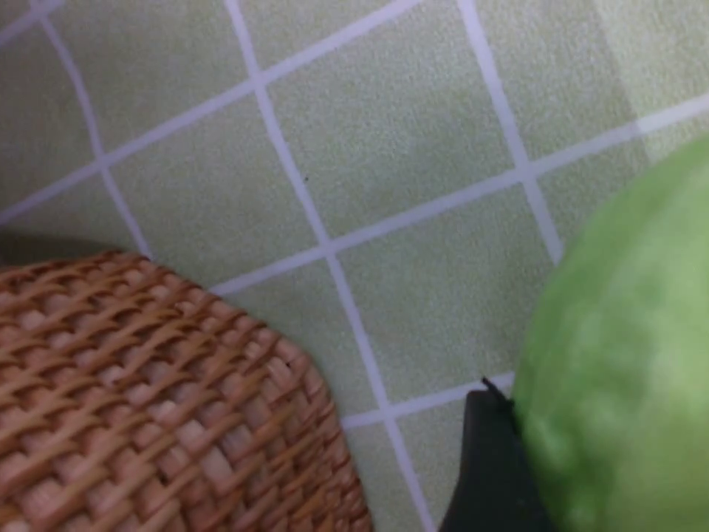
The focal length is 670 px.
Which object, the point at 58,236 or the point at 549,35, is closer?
the point at 549,35

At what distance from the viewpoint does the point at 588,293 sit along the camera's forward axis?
0.100 metres

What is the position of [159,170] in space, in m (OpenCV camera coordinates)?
(-0.047, -0.023, 0.164)

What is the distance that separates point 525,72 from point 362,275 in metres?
0.053

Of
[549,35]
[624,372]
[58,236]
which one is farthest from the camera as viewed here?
[58,236]

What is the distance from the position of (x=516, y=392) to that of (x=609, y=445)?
2.2 cm

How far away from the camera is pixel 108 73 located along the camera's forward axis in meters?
0.166

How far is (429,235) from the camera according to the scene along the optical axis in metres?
0.139

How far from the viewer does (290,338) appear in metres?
0.155

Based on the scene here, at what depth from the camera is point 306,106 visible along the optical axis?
0.147 m

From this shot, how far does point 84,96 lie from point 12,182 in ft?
0.110

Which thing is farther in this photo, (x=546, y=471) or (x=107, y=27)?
(x=107, y=27)

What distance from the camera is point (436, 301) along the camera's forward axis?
140mm

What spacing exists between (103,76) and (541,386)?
0.421ft

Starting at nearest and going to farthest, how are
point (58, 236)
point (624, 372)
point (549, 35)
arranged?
point (624, 372), point (549, 35), point (58, 236)

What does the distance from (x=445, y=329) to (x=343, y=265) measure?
0.027m

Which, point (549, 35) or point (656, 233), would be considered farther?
point (549, 35)

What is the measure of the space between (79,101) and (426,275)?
0.322ft

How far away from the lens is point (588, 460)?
0.092 m

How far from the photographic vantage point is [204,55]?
6.13 inches

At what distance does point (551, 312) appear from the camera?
0.355 ft

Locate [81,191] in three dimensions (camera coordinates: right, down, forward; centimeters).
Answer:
(-6.9, -1.9, 17.4)

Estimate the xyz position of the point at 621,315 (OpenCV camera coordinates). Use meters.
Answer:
(0.038, 0.007, 0.093)
